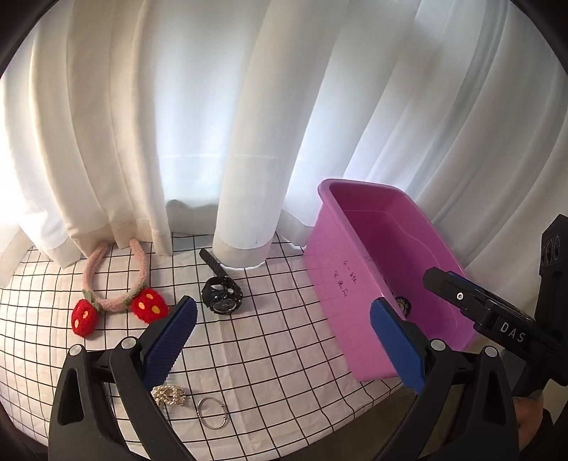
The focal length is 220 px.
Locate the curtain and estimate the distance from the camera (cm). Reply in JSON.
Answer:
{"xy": [245, 142], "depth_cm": 24.3}

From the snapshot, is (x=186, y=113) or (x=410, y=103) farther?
(x=410, y=103)

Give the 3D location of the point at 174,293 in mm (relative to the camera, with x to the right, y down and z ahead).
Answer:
(-199, 101, 350)

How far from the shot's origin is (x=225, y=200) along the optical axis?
315mm

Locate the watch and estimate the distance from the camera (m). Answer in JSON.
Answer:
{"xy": [222, 296], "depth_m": 0.322}

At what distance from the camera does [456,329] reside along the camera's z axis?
1.004 feet

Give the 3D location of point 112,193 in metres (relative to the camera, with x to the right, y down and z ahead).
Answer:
(-0.285, -0.072, 0.273)

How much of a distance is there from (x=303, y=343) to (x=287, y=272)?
0.152m

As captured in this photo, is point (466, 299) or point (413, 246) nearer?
point (466, 299)

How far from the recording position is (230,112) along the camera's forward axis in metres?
0.274

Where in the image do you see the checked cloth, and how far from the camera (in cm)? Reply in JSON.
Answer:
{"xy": [284, 340], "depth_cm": 35.3}

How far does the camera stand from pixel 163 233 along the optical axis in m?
0.343

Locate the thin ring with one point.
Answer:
[211,413]

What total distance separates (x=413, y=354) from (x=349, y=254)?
25.1 centimetres

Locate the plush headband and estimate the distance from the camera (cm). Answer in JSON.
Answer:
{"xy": [117, 273], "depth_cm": 33.1}

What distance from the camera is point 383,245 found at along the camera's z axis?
1.670 ft

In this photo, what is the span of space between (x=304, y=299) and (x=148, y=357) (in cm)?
38.0

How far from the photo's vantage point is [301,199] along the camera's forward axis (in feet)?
1.404

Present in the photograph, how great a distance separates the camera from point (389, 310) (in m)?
0.097

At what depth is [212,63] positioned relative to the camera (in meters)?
0.208

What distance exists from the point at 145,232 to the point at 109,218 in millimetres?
84
